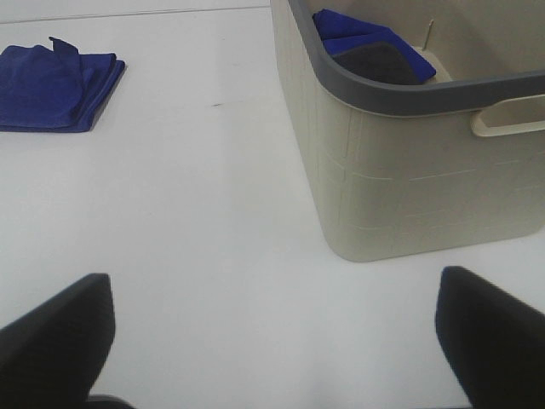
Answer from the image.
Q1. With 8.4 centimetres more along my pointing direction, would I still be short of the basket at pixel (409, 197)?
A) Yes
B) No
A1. A) Yes

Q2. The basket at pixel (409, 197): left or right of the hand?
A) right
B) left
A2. A) right

